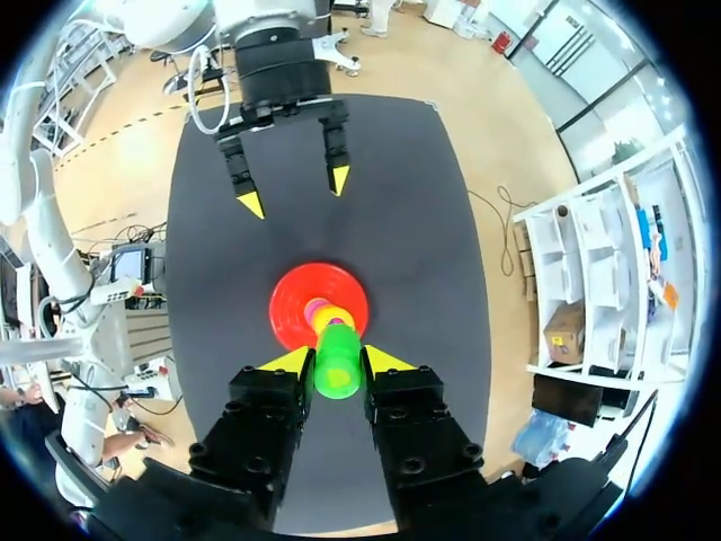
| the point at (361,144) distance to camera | 47.2 cm |
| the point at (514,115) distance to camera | 159.3 cm |
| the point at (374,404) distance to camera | 7.6 cm |
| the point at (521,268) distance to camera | 131.4 cm |
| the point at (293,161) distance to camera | 44.5 cm |
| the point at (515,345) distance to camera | 123.8 cm |
